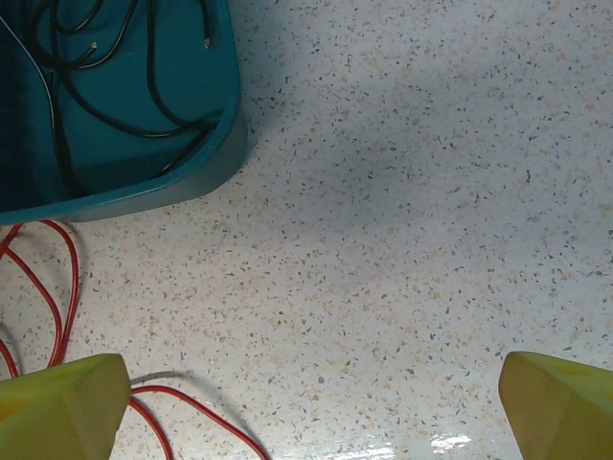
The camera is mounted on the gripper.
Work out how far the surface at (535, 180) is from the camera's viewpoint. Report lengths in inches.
8.6 inches.

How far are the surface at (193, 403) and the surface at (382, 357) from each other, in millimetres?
The distance is about 110 millimetres.

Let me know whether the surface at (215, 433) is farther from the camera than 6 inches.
yes

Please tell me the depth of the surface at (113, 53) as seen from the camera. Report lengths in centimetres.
The depth is 24.8 centimetres.

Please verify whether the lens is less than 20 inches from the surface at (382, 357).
yes

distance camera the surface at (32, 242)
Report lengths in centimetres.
Its depth is about 23.8 centimetres.

